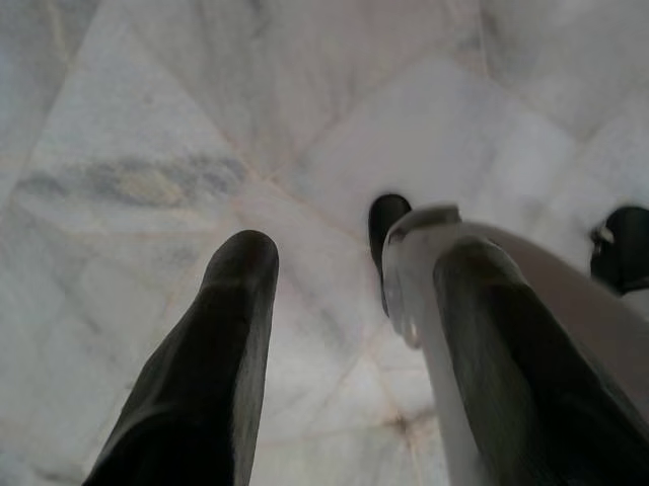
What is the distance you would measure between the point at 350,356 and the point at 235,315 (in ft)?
2.06

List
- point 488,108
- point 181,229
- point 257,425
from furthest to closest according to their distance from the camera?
1. point 181,229
2. point 488,108
3. point 257,425

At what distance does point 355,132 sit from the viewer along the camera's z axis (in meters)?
0.60

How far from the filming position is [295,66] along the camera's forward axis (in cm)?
59.8

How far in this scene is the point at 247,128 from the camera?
619 millimetres

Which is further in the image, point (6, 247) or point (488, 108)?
point (6, 247)

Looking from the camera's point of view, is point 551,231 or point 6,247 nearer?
point 551,231

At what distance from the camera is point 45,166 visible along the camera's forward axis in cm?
66.4

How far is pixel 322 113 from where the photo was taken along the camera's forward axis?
1.985 feet

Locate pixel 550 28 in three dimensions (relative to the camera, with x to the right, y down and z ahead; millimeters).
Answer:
(306, -298, 562)

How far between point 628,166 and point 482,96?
0.761ft

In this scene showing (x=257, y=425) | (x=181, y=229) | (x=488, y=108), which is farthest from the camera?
(x=181, y=229)

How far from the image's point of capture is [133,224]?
26.13 inches

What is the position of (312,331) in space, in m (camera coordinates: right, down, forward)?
(-0.024, 0.141, 0.666)

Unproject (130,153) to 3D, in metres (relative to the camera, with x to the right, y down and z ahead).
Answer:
(-0.310, -0.144, 0.644)

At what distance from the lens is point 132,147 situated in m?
0.64

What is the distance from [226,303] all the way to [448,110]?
1.935ft

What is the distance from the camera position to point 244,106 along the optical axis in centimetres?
61.4

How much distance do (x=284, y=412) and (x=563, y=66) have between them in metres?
0.68

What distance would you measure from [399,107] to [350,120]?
72mm

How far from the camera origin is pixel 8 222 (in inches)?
27.05

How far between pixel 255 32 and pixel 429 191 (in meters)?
0.34
